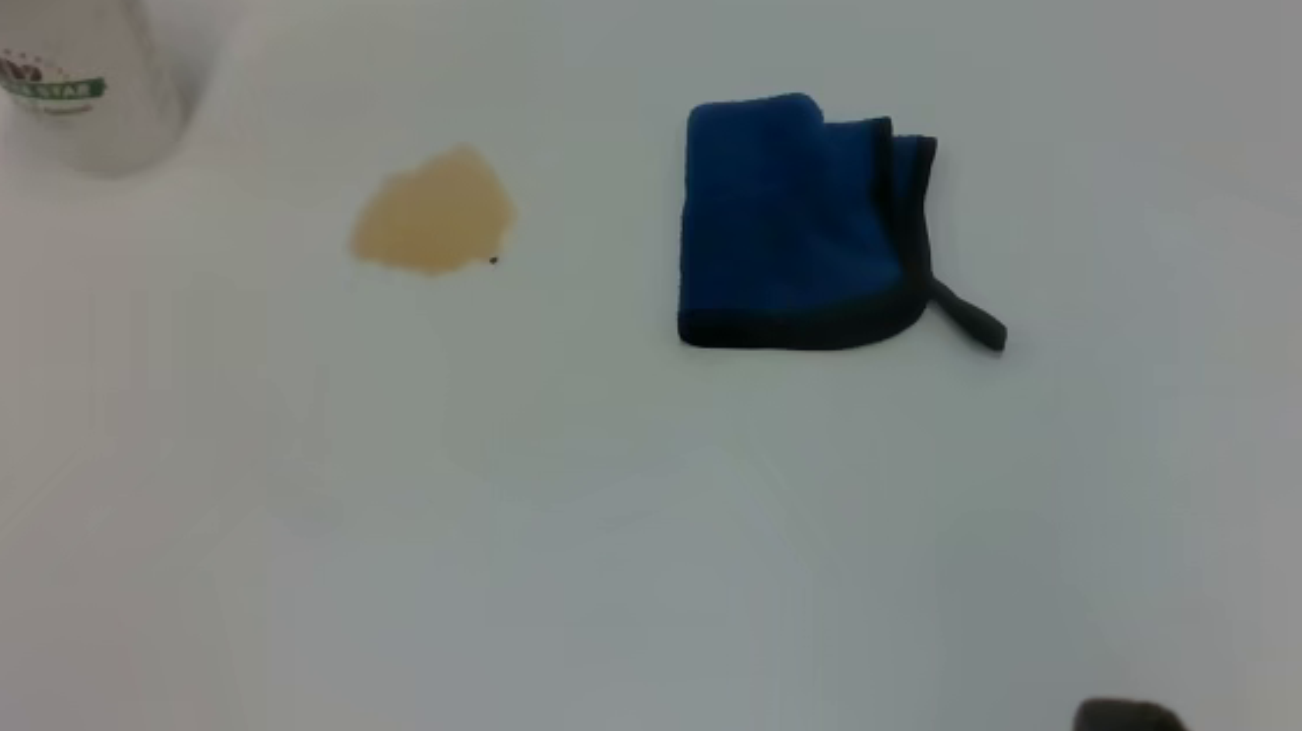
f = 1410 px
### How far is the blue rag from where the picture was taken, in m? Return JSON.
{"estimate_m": 0.592}

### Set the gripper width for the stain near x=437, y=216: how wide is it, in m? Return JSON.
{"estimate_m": 0.069}

